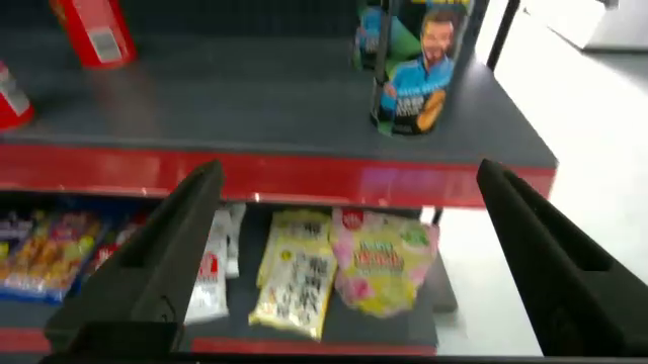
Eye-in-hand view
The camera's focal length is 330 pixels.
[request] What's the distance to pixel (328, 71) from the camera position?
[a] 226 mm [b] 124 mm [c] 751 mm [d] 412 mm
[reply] d
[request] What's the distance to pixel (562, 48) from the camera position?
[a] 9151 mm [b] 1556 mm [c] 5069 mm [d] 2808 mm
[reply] d
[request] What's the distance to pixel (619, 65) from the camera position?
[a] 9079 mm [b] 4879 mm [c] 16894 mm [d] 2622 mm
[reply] d
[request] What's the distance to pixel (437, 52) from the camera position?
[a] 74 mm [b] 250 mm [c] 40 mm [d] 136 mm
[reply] b
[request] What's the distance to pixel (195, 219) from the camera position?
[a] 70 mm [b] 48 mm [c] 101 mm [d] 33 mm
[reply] c
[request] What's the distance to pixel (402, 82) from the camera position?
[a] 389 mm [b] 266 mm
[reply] b
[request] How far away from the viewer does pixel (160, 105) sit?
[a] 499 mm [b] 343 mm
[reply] b
